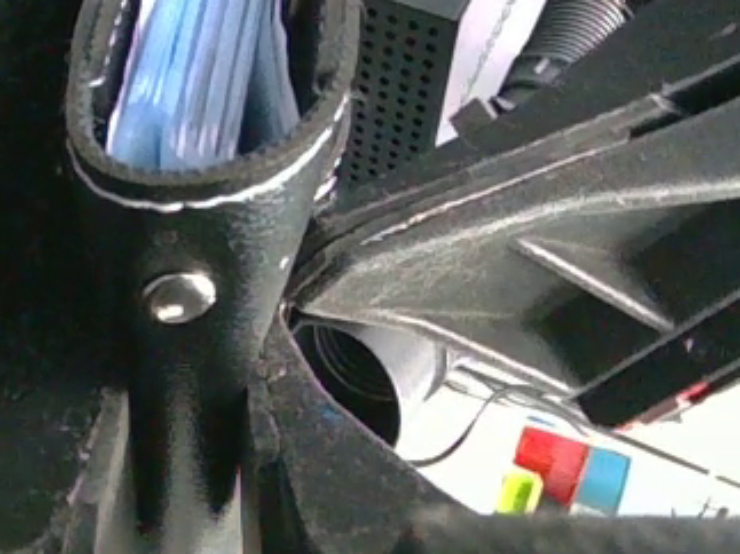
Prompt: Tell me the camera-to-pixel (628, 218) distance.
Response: 0.180 m

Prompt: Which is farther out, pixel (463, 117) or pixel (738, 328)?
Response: pixel (463, 117)

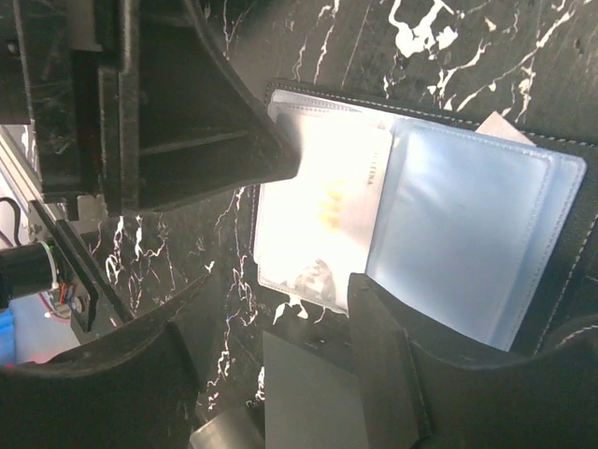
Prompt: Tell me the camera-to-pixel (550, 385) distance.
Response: 0.041 m

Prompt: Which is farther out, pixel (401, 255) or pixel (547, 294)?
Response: pixel (401, 255)

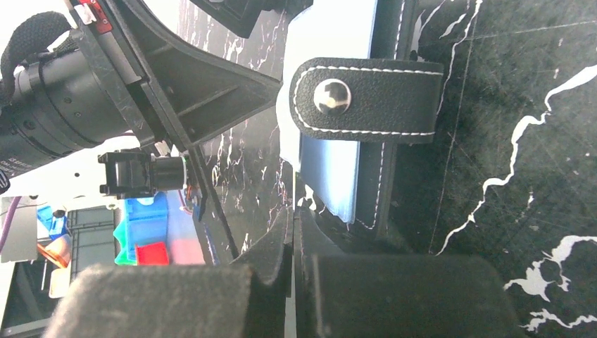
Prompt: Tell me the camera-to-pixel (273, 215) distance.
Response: 0.280 m

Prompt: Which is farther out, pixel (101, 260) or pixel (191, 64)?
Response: pixel (101, 260)

